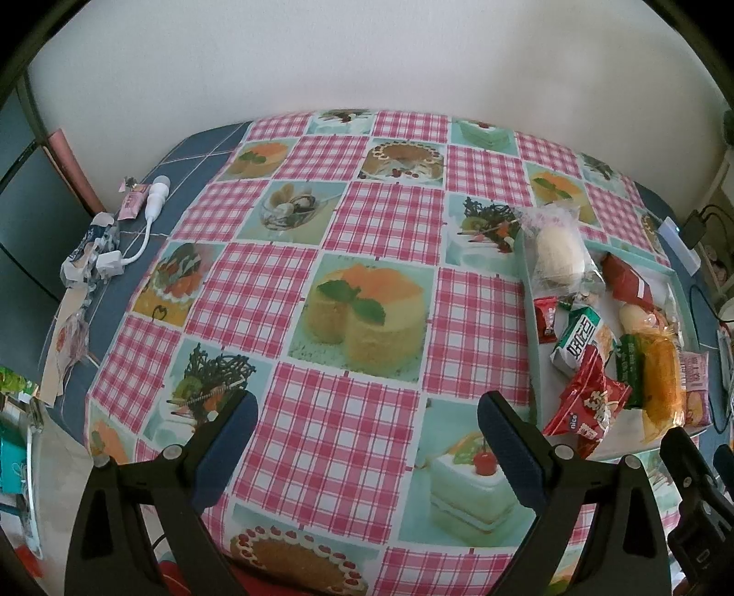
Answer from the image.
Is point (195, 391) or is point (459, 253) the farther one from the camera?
point (459, 253)
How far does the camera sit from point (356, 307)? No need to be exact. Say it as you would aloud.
ten inches
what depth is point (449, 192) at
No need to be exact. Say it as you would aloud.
thirteen inches
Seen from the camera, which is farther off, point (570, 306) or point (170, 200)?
point (170, 200)
